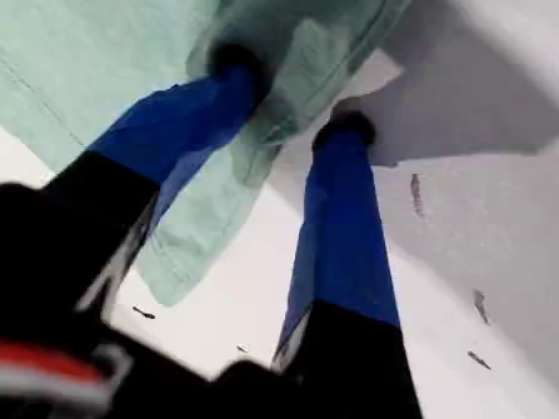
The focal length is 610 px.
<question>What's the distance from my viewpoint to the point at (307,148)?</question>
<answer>About 6.2 inches</answer>
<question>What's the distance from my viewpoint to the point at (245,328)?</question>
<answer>About 9.3 inches</answer>
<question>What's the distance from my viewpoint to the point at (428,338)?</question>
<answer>About 7.0 inches</answer>
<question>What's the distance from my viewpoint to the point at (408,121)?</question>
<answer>About 5.4 inches</answer>
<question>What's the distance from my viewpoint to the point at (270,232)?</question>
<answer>About 7.5 inches</answer>
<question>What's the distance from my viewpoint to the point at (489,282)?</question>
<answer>About 6.0 inches</answer>
